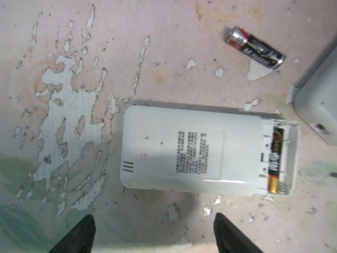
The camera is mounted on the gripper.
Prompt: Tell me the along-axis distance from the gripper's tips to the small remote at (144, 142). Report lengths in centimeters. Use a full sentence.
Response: Measured along the approach axis, the fingertips are short of the small remote at (144, 142) by 2.1 cm.

